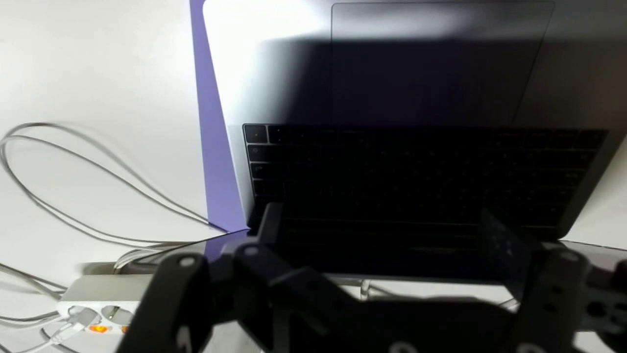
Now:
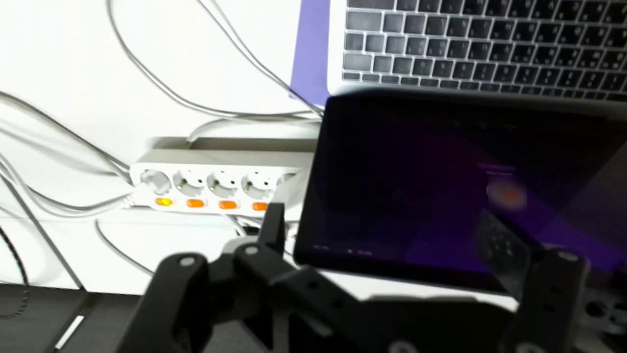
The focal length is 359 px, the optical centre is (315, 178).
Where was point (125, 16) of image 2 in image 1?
[21, 170]
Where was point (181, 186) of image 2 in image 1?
[113, 314]
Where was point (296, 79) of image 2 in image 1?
[213, 213]
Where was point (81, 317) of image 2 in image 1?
out of view
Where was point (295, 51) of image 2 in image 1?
[205, 192]
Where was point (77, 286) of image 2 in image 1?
out of view
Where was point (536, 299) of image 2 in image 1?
on the gripper
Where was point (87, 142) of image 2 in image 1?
[14, 269]
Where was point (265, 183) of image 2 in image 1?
hidden
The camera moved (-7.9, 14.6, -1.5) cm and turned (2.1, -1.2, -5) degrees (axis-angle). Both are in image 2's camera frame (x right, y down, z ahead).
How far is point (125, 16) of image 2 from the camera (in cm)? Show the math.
Match in image 1: (21, 170)
Lens distortion: small
Without the rotation = (21, 170) rotated by (-2.1, 1.2, 5) degrees = (35, 158)
Disparity in y = 158 - 16 = 142 px
Pixels from centre = 158 - 178 = -20 px
Depth = (focal length · move down - pixels from centre · move ahead) / disparity = (359 · 14.6 - (-20) · (-1.5)) / 142 = (5241.4 - 30) / 142 = 5211.4 / 142 = 36.7 cm
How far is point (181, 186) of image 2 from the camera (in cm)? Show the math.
Match in image 1: (113, 314)
Lens distortion: small
Without the rotation = (113, 314) rotated by (-2.1, 1.2, 5) degrees = (108, 310)
Disparity in y = 310 - 186 = 124 px
Pixels from centre = 310 - 178 = 132 px
Depth = (focal length · move down - pixels from centre · move ahead) / disparity = (359 · 14.6 - 132 · (-1.5)) / 124 = (5241.4 - (-198)) / 124 = 5439.4 / 124 = 43.9 cm
